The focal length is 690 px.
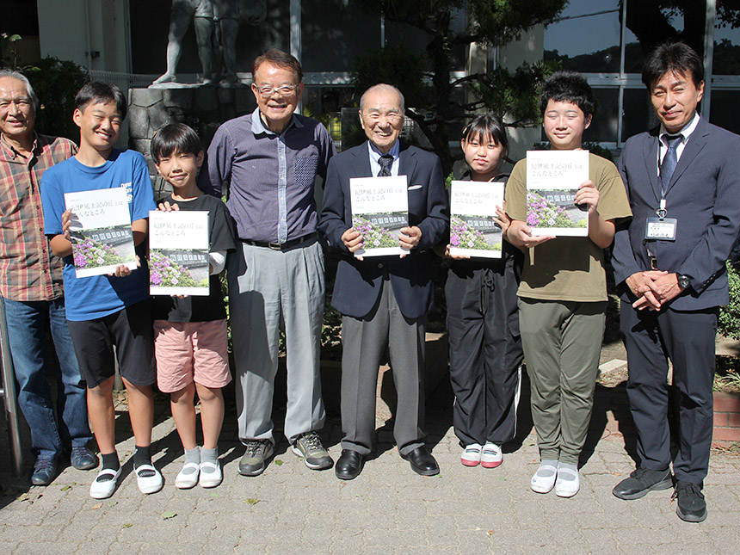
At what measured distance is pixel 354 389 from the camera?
13.0ft

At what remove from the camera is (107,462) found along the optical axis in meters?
3.84

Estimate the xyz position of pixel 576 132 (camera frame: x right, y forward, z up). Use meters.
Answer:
(1.06, 3.55, 0.75)

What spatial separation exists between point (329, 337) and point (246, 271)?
5.66ft

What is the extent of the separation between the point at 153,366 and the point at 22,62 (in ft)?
22.0

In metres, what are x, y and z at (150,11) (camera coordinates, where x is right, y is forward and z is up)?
(-3.01, 9.33, 3.64)

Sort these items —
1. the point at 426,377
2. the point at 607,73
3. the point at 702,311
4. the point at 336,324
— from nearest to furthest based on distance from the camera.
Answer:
the point at 702,311 → the point at 426,377 → the point at 336,324 → the point at 607,73

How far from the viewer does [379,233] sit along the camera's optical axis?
364 centimetres

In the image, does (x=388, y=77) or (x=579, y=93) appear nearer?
(x=579, y=93)

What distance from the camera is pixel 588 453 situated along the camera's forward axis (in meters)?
4.25

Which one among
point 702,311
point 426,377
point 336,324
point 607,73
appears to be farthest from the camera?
point 607,73

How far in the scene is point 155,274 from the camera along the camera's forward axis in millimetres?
3452

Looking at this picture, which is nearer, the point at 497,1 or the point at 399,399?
the point at 399,399

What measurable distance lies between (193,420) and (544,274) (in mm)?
2132

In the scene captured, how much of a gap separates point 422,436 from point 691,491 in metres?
1.45

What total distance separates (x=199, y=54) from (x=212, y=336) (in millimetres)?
6104

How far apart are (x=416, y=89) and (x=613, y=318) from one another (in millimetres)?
3128

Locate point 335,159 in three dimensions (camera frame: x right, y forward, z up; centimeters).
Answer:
(-20, 390, 67)

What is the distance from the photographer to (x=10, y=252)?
12.2 ft

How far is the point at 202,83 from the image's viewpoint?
28.3 feet

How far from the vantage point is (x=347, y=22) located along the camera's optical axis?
9.14 metres

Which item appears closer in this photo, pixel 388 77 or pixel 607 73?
pixel 388 77

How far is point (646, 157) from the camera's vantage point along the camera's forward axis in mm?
3577
